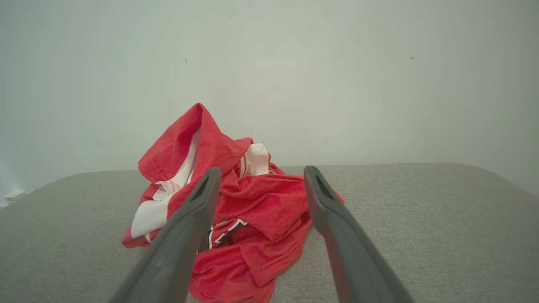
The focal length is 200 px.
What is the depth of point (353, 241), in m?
0.069
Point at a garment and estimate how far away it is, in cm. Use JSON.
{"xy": [251, 248], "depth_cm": 21.4}
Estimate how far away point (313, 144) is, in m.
0.597
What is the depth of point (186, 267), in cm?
7.0
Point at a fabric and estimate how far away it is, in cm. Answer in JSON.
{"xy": [446, 217], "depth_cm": 26.8}
